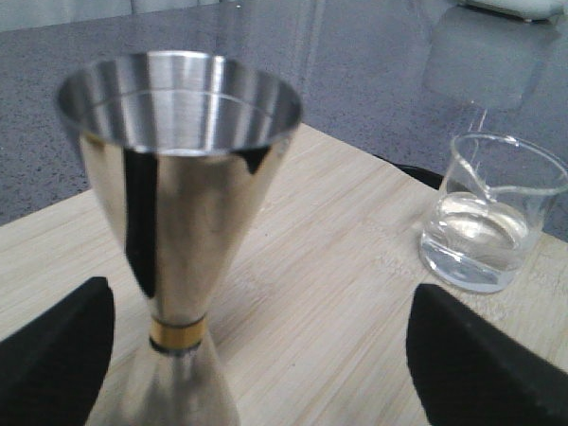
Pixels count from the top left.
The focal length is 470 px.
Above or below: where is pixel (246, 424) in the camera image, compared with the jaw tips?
Below.
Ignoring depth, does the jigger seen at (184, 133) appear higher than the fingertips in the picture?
Yes.
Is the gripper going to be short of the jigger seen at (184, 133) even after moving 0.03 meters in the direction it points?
No.
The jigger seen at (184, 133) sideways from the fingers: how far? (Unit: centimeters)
2 centimeters to the left.
